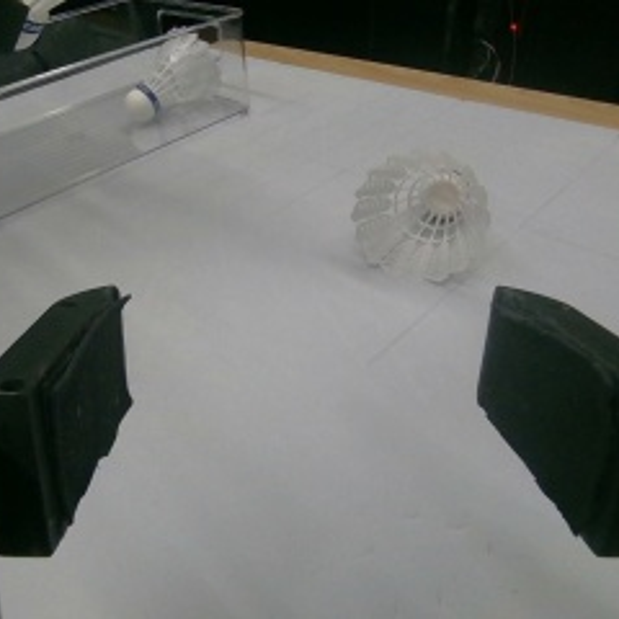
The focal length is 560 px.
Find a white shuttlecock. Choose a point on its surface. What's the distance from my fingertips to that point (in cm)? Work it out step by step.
Where the fingertips would meet: at (299, 328), depth ≈ 11.0 cm
White shuttlecock: at (421, 199), depth ≈ 25.6 cm
Forward = object depth - fingertip depth = 25.6 - 11.0 = 14.6 cm
Right of the fingertips ≈ 6.8 cm
Down from the fingertips ≈ -5.4 cm
Straight-line distance = sqrt(forward^2 + right^2 + down^2) = sqrt(14.6^2 + 6.8^2 + (-5.4)^2) = 17.0 cm
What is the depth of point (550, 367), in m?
0.081
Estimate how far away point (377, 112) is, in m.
0.440
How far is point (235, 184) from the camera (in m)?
0.368
